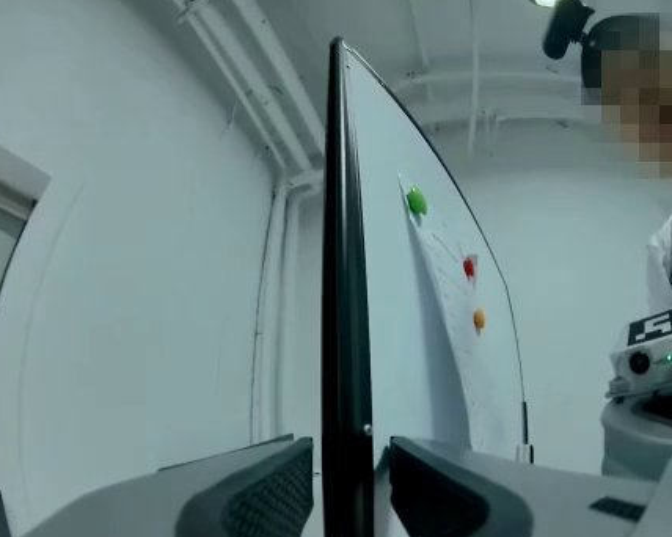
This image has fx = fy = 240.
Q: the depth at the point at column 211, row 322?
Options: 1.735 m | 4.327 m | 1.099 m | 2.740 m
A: 1.099 m
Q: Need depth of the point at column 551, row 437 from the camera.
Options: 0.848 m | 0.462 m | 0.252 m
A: 0.848 m
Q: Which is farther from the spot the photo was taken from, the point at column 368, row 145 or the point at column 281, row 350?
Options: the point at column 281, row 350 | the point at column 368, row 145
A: the point at column 281, row 350
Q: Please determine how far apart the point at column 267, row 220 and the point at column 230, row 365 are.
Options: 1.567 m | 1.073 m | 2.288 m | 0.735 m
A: 1.073 m
